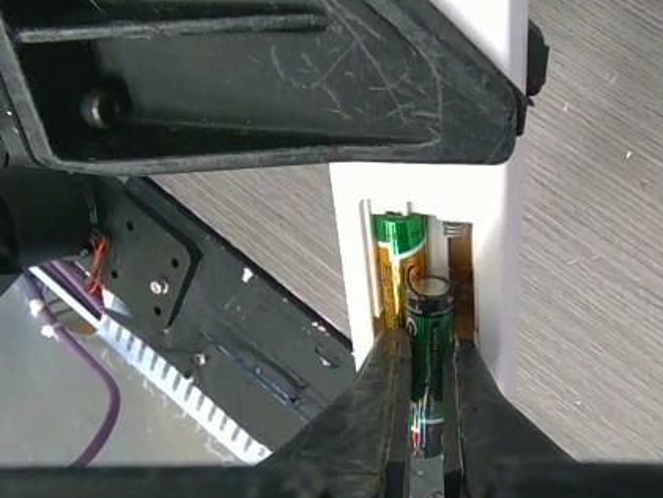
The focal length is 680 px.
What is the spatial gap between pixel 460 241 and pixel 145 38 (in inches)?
2.64

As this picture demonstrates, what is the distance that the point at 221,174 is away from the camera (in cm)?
41.2

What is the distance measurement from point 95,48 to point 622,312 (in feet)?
0.833

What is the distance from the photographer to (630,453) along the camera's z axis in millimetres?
313

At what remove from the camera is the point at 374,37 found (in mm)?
109

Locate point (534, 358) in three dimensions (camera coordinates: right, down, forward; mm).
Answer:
(102, 55, 330)

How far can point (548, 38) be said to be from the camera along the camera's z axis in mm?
288

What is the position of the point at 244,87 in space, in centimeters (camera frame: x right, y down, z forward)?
(-1.4, -2.8, 12.2)

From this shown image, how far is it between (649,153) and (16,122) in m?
0.243

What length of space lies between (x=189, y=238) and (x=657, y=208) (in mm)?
275

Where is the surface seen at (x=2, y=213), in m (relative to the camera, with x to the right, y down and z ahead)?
(-0.179, -0.019, 0.411)

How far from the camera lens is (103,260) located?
1.560 feet

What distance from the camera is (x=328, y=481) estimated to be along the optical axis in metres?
0.041

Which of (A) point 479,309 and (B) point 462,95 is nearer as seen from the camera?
(B) point 462,95

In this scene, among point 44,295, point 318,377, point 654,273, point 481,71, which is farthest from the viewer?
point 44,295

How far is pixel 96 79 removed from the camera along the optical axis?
0.129m

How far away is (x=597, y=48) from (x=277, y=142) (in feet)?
0.684

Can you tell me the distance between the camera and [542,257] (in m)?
0.314

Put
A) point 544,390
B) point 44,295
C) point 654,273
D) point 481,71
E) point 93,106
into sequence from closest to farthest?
point 481,71, point 93,106, point 654,273, point 544,390, point 44,295

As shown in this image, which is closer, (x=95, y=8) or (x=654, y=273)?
(x=95, y=8)

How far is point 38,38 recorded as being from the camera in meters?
0.116

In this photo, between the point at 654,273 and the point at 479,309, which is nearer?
the point at 479,309

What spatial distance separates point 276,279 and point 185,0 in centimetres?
29.9
